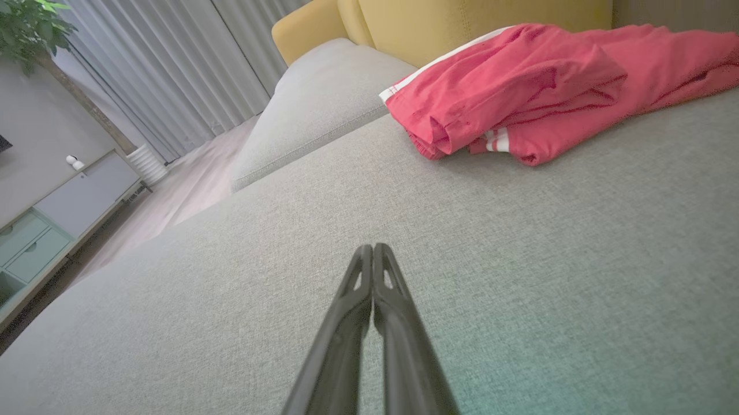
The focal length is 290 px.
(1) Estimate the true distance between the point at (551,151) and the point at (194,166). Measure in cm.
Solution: 334.9
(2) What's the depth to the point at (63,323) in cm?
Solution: 36.6
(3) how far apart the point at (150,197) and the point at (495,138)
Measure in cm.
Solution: 333.1
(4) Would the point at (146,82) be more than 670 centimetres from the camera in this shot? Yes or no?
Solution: No.
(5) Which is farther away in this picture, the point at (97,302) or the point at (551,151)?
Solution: point at (97,302)
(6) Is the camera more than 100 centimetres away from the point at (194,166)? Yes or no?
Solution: Yes.
